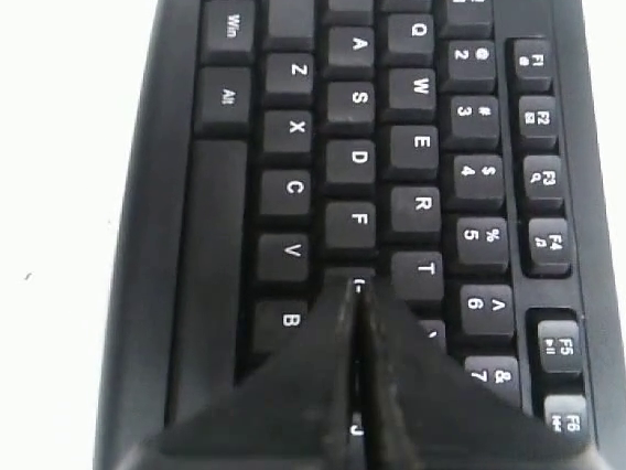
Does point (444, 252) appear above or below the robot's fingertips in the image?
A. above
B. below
A.
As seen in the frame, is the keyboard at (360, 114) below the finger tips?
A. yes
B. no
B.
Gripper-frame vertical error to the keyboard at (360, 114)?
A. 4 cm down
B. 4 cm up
B.
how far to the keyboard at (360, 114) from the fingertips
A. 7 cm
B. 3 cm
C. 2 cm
A.
